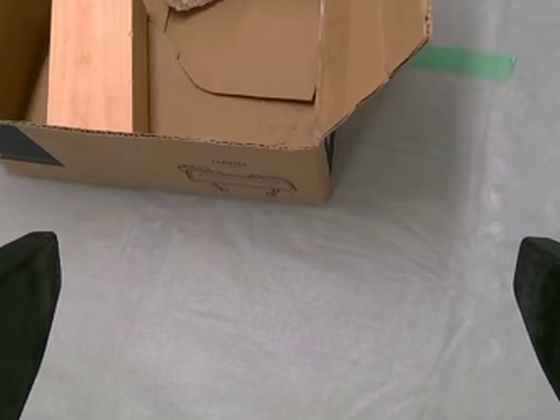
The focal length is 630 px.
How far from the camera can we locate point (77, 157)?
1.200ft

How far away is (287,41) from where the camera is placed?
16.78 inches

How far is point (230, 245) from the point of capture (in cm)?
39.7

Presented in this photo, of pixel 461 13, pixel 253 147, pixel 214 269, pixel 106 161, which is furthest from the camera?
pixel 461 13

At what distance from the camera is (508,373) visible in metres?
0.360

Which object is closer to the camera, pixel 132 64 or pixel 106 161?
pixel 106 161

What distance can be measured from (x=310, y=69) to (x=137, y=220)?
0.496ft

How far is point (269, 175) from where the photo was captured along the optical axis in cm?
34.8

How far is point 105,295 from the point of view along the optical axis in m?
0.398

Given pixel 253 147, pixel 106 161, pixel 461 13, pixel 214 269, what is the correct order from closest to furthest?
pixel 253 147
pixel 106 161
pixel 214 269
pixel 461 13

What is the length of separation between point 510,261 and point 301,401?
142mm

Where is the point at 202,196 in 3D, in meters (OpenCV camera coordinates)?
(-0.051, -0.009, 0.408)

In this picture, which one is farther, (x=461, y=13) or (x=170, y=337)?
(x=461, y=13)

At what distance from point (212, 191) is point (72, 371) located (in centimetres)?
13.9

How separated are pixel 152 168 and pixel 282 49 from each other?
0.129m

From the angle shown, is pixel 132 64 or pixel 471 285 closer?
pixel 471 285

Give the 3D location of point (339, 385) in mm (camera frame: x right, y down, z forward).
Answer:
(32, 97, 368)

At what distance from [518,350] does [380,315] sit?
0.247 ft

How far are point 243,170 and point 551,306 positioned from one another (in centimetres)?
25.2

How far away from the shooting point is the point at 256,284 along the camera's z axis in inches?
15.31

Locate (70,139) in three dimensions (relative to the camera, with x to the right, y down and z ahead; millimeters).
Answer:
(-115, -39, 337)

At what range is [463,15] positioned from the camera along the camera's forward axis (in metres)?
0.423

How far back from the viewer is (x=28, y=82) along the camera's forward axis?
0.437 metres
